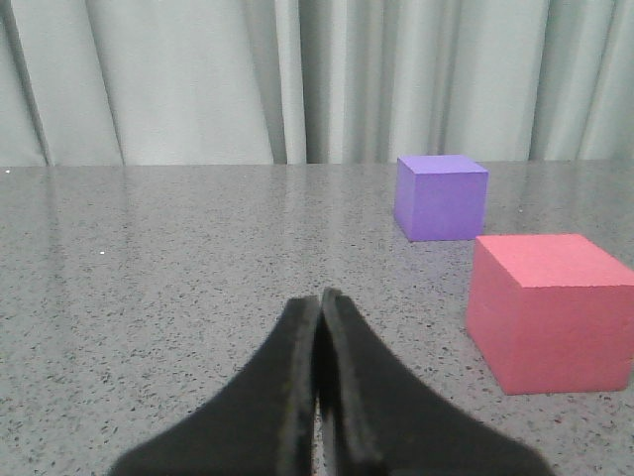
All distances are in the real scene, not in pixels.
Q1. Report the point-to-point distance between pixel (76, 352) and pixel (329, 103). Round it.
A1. roughly 47 cm

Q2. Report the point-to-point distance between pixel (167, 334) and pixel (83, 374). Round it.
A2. roughly 5 cm

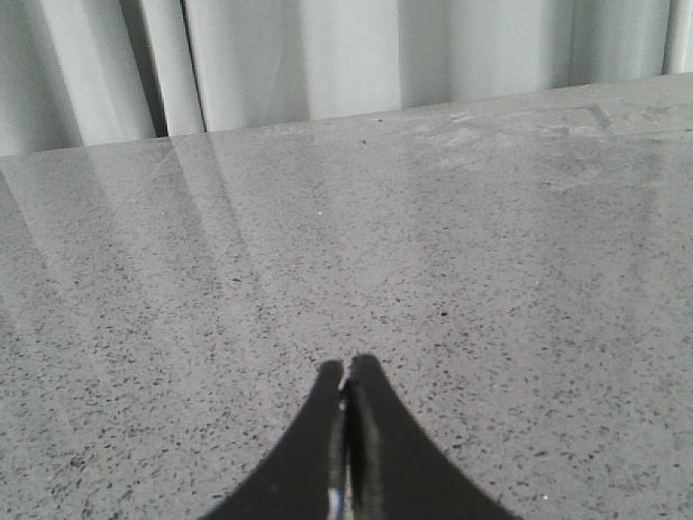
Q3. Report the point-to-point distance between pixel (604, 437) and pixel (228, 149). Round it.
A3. roughly 46 cm

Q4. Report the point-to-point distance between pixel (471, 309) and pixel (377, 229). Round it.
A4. roughly 11 cm

